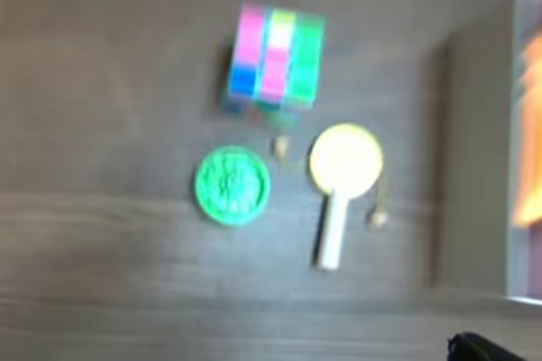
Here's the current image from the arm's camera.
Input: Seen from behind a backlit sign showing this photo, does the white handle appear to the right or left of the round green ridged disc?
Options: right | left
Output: left
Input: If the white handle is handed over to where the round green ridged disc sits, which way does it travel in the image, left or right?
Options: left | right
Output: left
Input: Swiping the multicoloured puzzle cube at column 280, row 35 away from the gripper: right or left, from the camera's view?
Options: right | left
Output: right
